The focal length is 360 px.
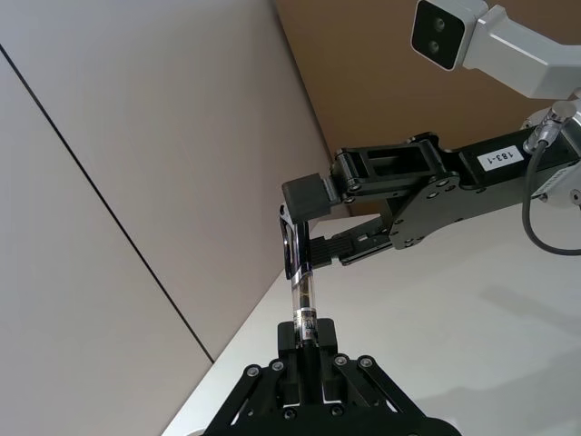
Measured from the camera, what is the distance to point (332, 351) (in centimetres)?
15.8

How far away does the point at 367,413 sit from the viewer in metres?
0.110

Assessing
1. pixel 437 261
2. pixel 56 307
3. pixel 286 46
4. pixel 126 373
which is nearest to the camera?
pixel 56 307

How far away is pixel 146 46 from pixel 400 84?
47.5 centimetres

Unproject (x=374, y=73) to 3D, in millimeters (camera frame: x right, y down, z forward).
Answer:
(169, -285, 729)

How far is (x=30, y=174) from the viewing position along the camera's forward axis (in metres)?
0.389

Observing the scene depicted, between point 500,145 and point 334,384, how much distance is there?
17.4 centimetres

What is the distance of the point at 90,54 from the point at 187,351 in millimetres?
426

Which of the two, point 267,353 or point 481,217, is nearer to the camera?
point 267,353

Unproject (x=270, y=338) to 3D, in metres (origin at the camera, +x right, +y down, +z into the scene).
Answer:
(-0.034, 0.195, 0.556)

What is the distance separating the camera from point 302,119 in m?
0.840

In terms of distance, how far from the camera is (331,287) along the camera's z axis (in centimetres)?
61.7

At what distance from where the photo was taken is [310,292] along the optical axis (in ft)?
0.577

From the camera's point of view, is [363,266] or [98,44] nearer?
[98,44]

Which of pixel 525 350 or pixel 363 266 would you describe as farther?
pixel 363 266

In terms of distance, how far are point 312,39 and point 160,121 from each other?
40.1cm

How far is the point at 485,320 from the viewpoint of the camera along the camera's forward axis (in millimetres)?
454

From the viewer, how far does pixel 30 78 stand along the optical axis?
15.65 inches

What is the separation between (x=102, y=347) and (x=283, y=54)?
0.670m

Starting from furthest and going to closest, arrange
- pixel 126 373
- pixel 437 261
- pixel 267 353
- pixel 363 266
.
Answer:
1. pixel 363 266
2. pixel 437 261
3. pixel 267 353
4. pixel 126 373

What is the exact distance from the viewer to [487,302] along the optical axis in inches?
18.85

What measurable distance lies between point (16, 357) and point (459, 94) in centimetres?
77.1

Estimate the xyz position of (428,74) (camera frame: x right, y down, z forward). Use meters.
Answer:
(0.262, -0.264, 0.682)
